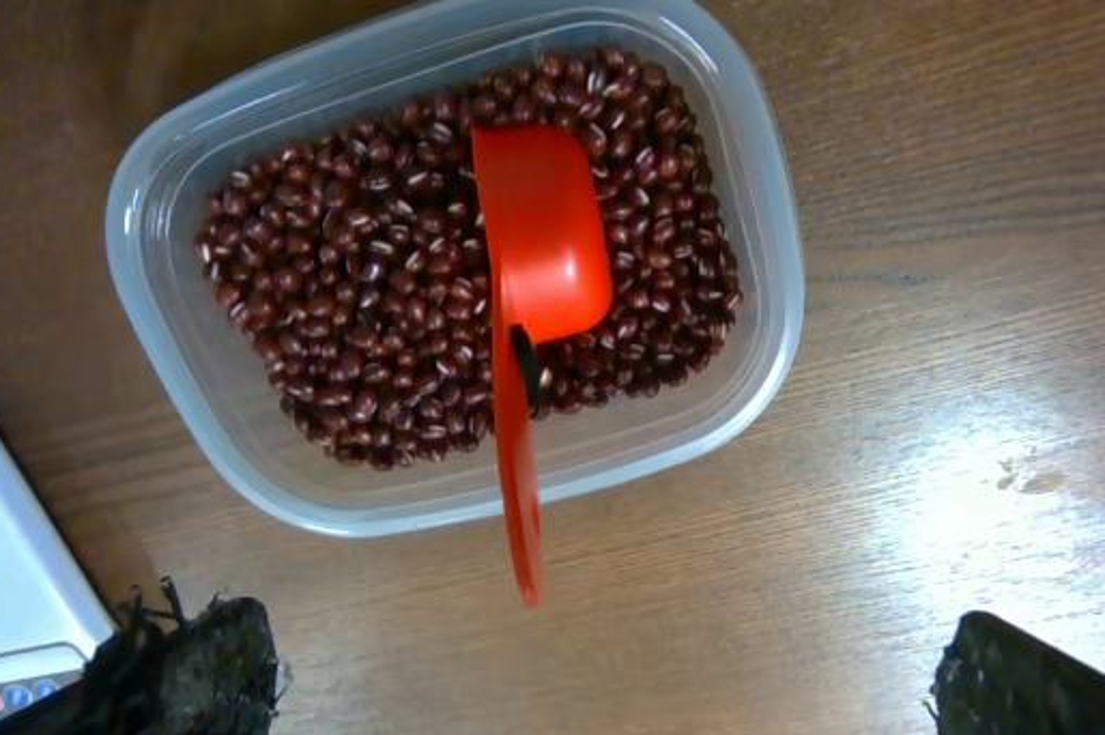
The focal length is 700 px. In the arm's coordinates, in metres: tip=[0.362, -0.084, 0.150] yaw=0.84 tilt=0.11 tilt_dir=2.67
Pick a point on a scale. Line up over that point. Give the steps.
Scale: pixel (24, 624)
Going straight down, the gripper lands at: (630, 385)
Gap right in the picture ≈ -0.239 m
Gap up in the picture ≈ -0.114 m
Picture right, in the arm's axes = (cos(yaw), sin(yaw)) = (cos(0.84), sin(0.84)) = (0.667, 0.745)
Picture up, in the arm's axes = (-sin(yaw), cos(yaw)) = (-0.745, 0.667)
Move = gap right * picture right + gap up * picture up = -0.239 * (0.667, 0.745) + (-0.114) * (-0.745, 0.667) = (-0.074, -0.254) m
New position = tip + move = (0.362, -0.084) + (-0.074, -0.254) = (0.288, -0.338) m
Distance to move = sqrt((-0.074)^2 + (-0.254)^2) = 0.265 m
Lined up before moving (within 0.02 m)? 0.265 >= 0.02, so no
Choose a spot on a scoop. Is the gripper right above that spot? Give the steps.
Scoop: pixel (534, 181)
Going straight down, the gripper lands at: (630, 385)
Gap right in the picture ≈ -0.023 m
Gap up in the picture ≈ 0.056 m
Picture right, in the arm's axes = (cos(yaw), sin(yaw)) = (cos(0.84), sin(0.84)) = (0.667, 0.745)
Picture up, in the arm's axes = (-sin(yaw), cos(yaw)) = (-0.745, 0.667)
Move = gap right * picture right + gap up * picture up = -0.023 * (0.667, 0.745) + 0.056 * (-0.745, 0.667) = (-0.057, 0.020) m
New position = tip + move = (0.362, -0.084) + (-0.057, 0.020) = (0.305, -0.064) m
Distance to move = sqrt((-0.057)^2 + 0.020^2) = 0.060 m
Lined up (within 0.02 m)? 0.060 >= 0.02, so no
